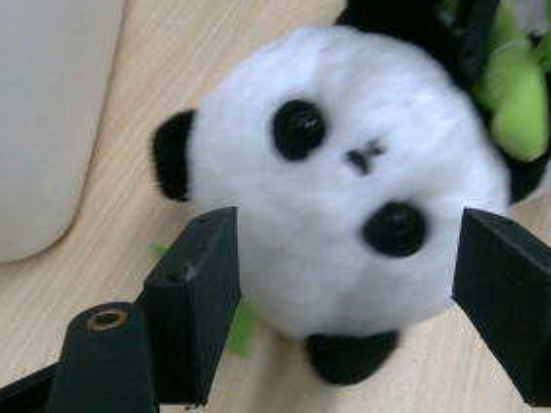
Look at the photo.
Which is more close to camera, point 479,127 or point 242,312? point 479,127
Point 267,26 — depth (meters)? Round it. 0.31
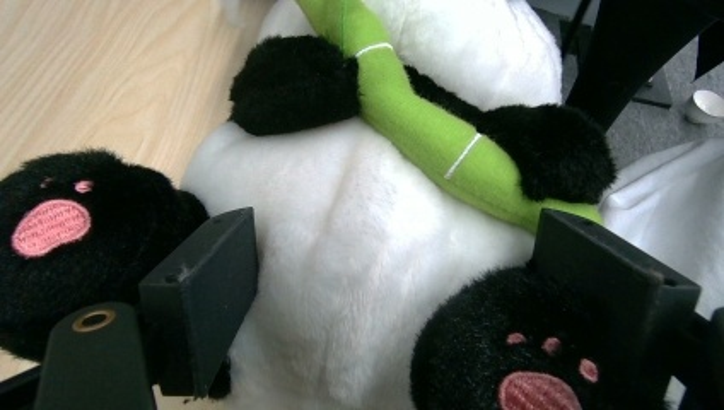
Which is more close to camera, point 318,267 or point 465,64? point 318,267
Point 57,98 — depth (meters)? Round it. 0.22
